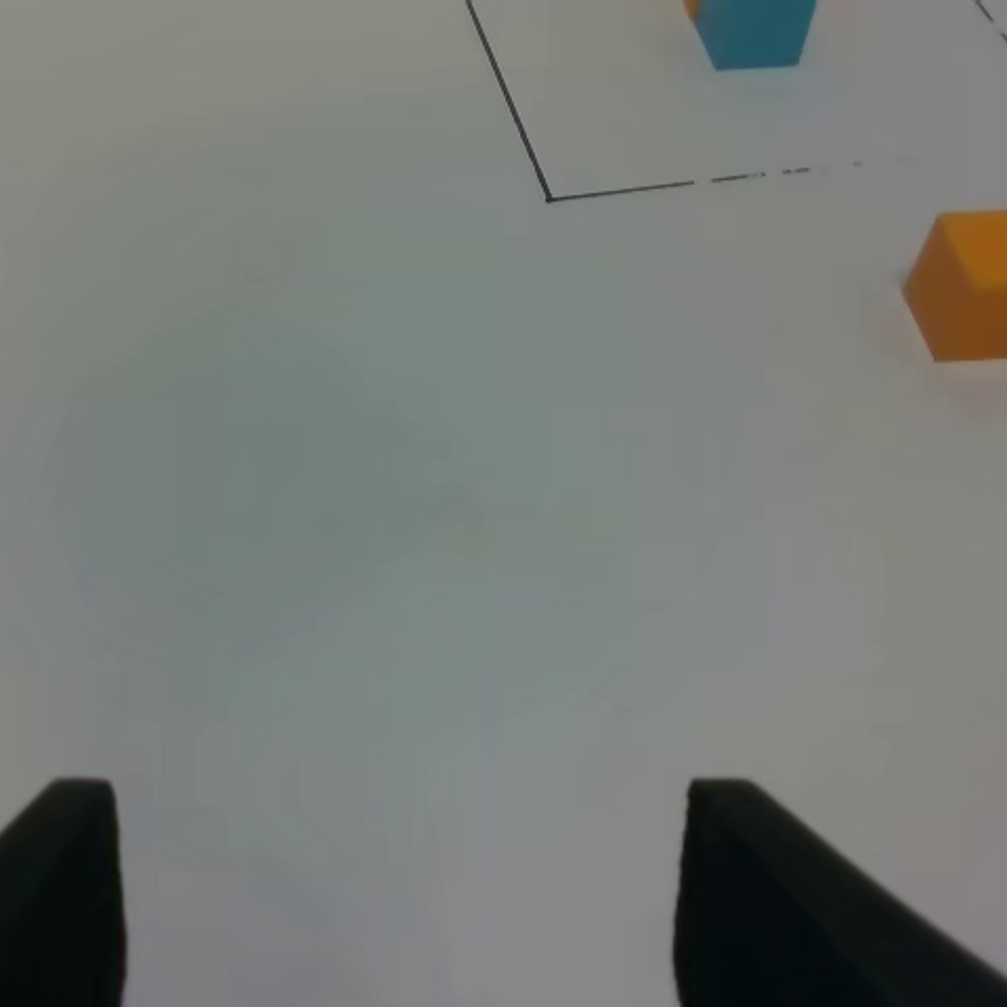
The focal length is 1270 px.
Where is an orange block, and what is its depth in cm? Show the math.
Location: (972, 284)
Edge pixels: (969, 212), (969, 359)
Apparent size = 359 - 212 = 147 px
Actual size: about 4.4 cm
Distance from the camera = focal length * actual size / apparent size = 1270 * 4.4 / 147 = 38.0 cm
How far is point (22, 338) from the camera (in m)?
0.394
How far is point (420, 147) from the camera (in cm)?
46.0
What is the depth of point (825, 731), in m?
0.303
